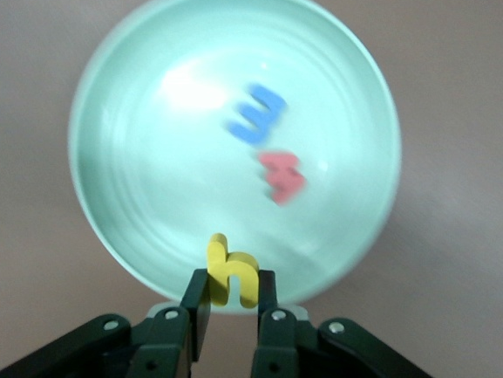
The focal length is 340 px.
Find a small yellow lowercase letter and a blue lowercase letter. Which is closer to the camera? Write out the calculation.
Small yellow lowercase letter: pixel (228, 272), depth ≈ 14.8 cm
Blue lowercase letter: pixel (259, 116), depth ≈ 21.8 cm
Compare the depths: 14.8 < 21.8
Answer: small yellow lowercase letter
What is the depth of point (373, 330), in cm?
25.2
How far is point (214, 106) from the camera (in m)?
0.22
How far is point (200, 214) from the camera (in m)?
0.23
